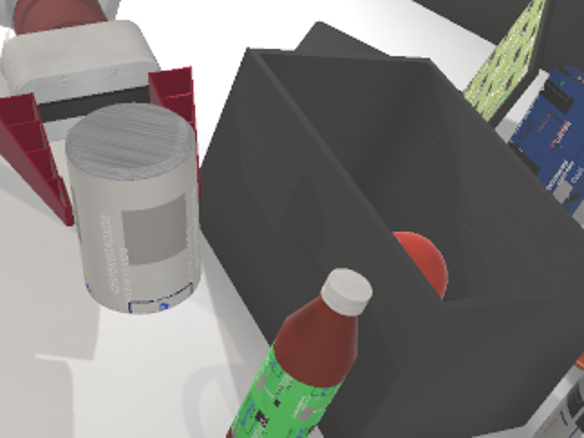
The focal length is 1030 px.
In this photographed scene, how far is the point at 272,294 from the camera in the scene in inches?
32.92

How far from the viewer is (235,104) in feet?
2.851

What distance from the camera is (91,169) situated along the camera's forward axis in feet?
1.851

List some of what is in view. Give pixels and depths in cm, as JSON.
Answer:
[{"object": "box", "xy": [572, 134], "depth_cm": 104.3}]

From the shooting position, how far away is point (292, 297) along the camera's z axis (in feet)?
2.668

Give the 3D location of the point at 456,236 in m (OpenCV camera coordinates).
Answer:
(0.148, 0.016, 0.933)

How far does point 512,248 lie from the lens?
2.882 feet

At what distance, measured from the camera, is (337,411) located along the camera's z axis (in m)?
0.770

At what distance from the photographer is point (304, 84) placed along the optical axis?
35.48 inches

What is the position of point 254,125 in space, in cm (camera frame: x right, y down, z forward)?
(-3.1, -7.6, 84.8)

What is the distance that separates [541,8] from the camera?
112.3cm
